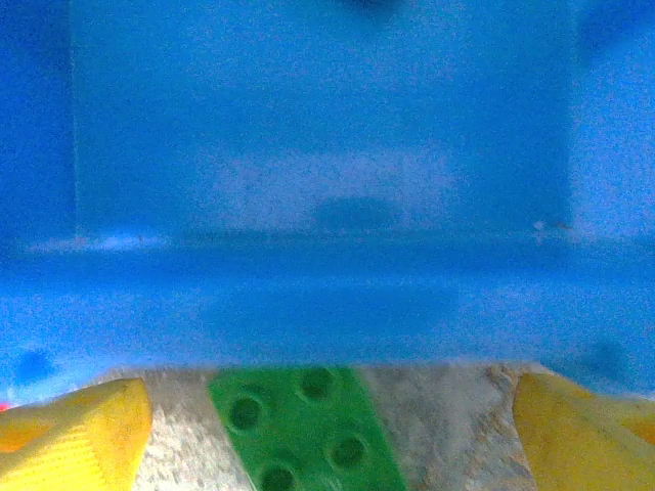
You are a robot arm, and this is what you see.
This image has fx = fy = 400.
Say whether the green lego @ column 302, row 430 is less than 0.03 m from the pincer tips.
1: No
2: Yes
2
